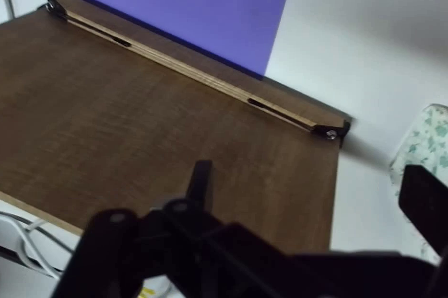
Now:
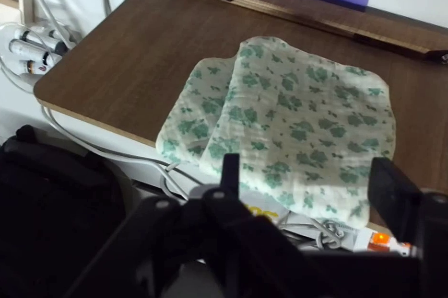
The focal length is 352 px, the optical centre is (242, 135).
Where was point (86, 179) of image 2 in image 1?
out of view
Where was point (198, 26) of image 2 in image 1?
[83, 63]
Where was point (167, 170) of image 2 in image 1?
[27, 229]
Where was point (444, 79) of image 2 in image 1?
[328, 154]
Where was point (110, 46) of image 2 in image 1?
out of view
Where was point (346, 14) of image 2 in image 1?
[243, 79]
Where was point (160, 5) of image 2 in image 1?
[44, 35]
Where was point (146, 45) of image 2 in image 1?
[11, 71]
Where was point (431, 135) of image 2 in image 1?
[310, 206]
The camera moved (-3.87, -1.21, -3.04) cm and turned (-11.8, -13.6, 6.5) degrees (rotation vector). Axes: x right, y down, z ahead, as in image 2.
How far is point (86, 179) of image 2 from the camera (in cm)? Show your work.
Same point in image 1: out of view, so can't triangulate
Estimated depth ≈ 68.2 cm
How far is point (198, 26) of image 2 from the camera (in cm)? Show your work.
Same point in image 1: (83, 63)
Lens distortion: small
Without the rotation = (83, 63) rotated by (11.8, 13.6, -6.5) degrees = (159, 6)
Parallax in x = 159 − 198 = -39 px
Pixels from centre = 159 − 242 = -83 px
Depth = (focal length × move right − pixels from centre × move ahead) ÷ parallax = (352 × (-3.87) − (-83) × (-3.04)) ÷ (-39) = (-1362.24 − 252.32) ÷ (-39) = -1614.56 ÷ (-39) = 41.4 cm
